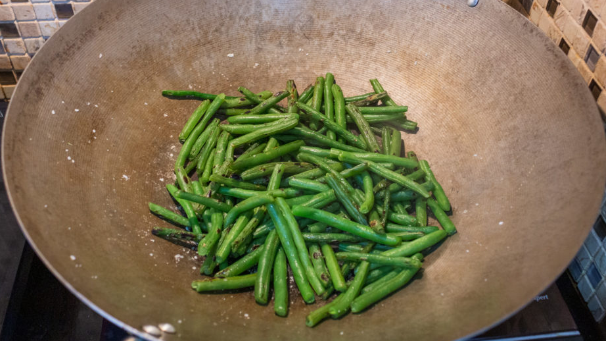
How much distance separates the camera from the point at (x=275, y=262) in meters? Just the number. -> 0.426
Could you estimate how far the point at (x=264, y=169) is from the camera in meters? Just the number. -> 0.457
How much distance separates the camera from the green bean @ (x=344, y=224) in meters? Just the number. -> 0.427
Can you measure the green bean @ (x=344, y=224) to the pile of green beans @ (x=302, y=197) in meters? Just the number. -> 0.036
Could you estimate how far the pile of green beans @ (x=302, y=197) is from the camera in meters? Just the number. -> 0.448
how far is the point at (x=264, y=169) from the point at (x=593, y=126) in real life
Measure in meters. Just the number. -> 0.197
